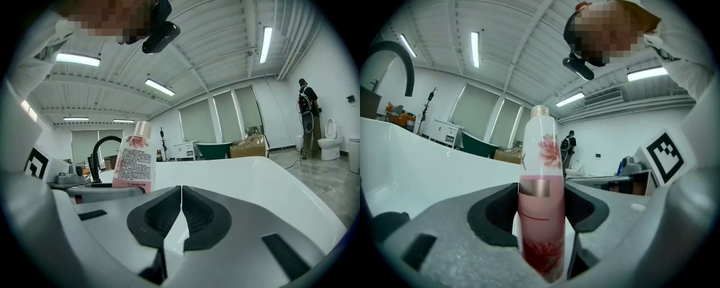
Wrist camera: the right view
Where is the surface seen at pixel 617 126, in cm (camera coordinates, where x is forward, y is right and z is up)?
(219.2, 248.8, 50.8)

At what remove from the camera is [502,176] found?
0.479 metres

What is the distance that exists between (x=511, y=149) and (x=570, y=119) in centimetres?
294.5

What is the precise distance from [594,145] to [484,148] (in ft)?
12.166

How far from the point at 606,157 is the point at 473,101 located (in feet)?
16.974

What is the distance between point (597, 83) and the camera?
5.993 feet

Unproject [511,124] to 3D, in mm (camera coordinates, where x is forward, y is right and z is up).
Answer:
(3504, -1241, 745)

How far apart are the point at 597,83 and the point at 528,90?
2.457 m

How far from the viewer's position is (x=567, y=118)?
12.206ft

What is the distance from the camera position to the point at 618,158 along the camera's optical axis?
76.75 inches

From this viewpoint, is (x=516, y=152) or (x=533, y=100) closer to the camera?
(x=516, y=152)

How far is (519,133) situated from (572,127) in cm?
249.4

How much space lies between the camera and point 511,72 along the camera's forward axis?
2019 mm

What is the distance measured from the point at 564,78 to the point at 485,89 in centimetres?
302.3

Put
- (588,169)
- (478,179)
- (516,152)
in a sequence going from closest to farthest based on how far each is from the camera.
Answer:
(478,179)
(516,152)
(588,169)

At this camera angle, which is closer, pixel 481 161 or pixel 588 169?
pixel 481 161

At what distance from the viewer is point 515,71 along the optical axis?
2177mm

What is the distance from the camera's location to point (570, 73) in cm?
185.9

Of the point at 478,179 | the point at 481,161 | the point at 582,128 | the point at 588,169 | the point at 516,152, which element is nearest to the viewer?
the point at 478,179

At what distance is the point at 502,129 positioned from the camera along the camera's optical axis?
130.92 inches

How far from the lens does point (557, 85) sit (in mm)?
2462

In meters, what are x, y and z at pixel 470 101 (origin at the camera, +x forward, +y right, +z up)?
(2.567, -2.724, 1.576)

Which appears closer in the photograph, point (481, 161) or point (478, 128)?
point (481, 161)
